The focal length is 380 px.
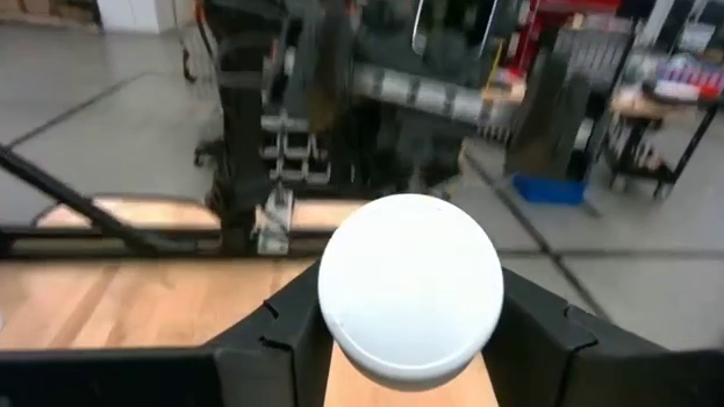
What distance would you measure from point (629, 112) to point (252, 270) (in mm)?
2525

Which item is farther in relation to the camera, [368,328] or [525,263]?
[525,263]

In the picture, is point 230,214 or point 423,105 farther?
point 230,214

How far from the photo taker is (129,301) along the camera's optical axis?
1.719 feet

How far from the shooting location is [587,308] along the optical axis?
1804mm

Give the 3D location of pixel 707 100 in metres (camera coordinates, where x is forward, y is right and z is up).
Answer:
(2.348, 2.202, 0.656)

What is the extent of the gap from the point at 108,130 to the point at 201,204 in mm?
2895

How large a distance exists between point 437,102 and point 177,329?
1.515 feet

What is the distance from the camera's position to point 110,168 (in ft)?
8.204

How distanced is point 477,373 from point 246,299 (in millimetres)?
335

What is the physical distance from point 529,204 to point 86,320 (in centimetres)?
269.0

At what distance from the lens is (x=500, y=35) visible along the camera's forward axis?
232 mm

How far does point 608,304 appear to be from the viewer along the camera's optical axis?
1.841 meters

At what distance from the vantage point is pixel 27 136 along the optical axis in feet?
9.107

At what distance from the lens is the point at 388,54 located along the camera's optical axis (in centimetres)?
21.0

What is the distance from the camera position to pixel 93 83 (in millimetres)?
3942

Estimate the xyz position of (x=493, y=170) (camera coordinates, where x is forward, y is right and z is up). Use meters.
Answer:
(3.133, 1.106, 0.278)

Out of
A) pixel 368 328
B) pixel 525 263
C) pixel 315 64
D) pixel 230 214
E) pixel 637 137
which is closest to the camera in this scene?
pixel 368 328

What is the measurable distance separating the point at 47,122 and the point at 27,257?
3.248m

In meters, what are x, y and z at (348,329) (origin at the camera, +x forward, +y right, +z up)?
(0.066, -0.002, -0.022)

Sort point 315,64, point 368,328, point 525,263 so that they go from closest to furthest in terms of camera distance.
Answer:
point 368,328 → point 315,64 → point 525,263

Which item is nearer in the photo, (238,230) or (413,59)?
(413,59)

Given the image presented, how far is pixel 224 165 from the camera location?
53.6cm
